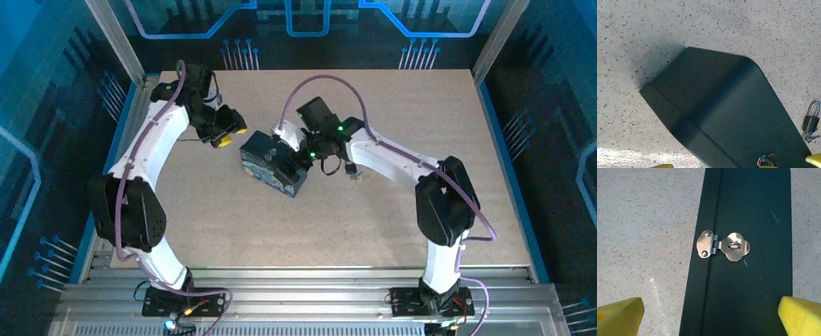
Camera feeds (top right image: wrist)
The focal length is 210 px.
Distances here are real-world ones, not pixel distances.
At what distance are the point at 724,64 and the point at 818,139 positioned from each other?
35.7cm

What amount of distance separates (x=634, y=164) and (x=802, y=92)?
0.29 m

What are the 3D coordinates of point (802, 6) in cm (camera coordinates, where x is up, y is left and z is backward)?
(11.3, -13.6, -31.4)

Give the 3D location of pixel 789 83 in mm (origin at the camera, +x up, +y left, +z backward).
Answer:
(2, -131, -343)

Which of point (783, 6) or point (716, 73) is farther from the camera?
point (783, 6)

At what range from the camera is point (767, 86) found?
156mm

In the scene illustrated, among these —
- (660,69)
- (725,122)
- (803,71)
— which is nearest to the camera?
(725,122)

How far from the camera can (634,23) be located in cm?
22.4

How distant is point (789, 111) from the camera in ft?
1.18

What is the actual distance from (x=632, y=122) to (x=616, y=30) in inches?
4.06

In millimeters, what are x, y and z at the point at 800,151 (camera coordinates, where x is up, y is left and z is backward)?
(-63, -86, -193)

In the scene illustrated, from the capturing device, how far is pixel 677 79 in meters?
0.19

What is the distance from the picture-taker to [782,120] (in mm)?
171

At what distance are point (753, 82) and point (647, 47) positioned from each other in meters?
0.14

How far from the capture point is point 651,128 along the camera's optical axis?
259mm

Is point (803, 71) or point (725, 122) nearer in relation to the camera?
point (725, 122)

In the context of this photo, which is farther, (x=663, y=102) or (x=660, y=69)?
(x=660, y=69)

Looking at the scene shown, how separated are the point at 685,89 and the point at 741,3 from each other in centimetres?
15.7

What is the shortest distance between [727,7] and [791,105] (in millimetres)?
198

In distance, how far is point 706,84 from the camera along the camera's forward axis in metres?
0.16

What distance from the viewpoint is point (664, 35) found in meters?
0.24

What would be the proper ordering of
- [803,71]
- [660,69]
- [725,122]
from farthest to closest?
[803,71] > [660,69] > [725,122]

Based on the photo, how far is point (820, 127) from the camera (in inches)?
16.21
